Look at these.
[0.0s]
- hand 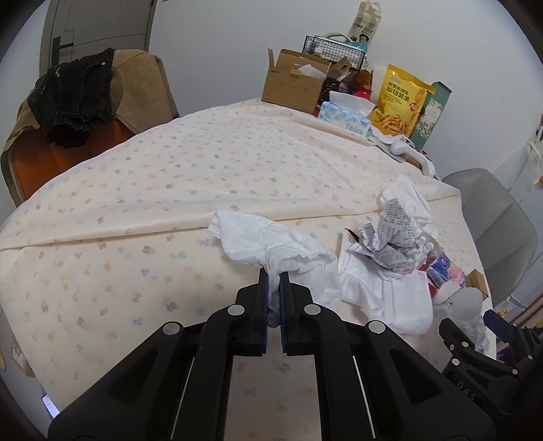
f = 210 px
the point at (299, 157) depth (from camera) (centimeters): 32.3
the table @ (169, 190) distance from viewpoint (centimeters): 20.5
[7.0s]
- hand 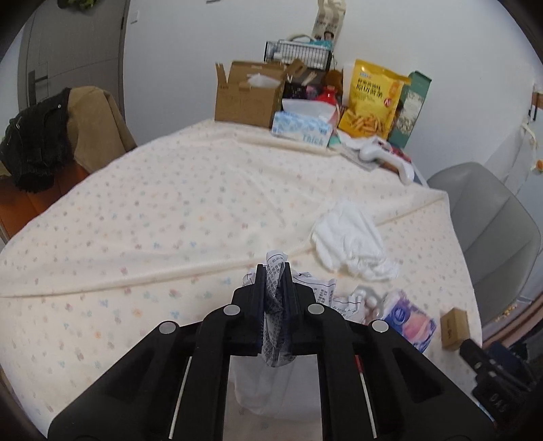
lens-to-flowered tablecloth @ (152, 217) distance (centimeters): 22.8
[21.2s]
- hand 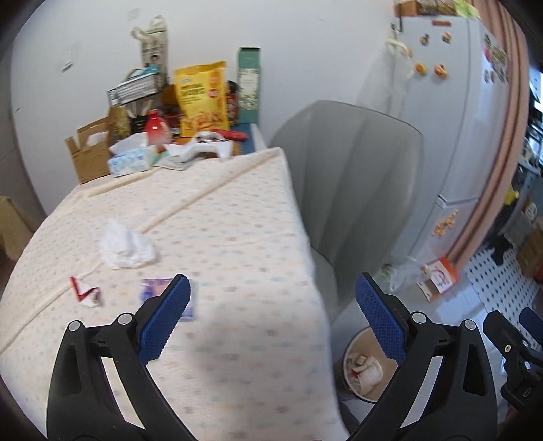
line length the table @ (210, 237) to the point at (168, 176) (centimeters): 26.5
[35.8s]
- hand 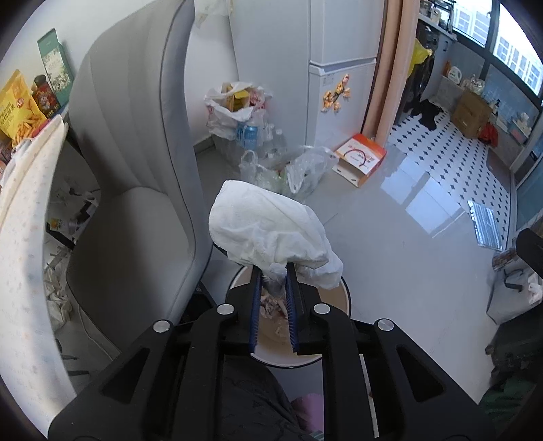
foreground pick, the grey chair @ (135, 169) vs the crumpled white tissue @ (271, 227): crumpled white tissue
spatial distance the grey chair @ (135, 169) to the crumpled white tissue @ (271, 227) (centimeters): 51.8
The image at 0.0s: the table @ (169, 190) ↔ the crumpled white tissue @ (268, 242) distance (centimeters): 13.5
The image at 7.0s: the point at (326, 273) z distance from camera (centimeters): 21.1
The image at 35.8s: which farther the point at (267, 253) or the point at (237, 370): point at (237, 370)
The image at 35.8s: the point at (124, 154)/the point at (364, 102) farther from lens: point at (364, 102)
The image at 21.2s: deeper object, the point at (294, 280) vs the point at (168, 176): point at (168, 176)
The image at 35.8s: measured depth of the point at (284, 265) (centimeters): 11.4
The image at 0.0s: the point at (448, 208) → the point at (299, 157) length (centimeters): 40.2
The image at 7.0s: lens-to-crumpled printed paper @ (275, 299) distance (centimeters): 10.5
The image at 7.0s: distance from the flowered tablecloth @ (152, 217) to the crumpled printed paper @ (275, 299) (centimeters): 19.7
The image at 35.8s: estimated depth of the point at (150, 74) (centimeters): 16.9
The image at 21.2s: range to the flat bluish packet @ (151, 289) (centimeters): 20.8
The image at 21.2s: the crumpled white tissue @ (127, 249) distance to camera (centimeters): 23.4
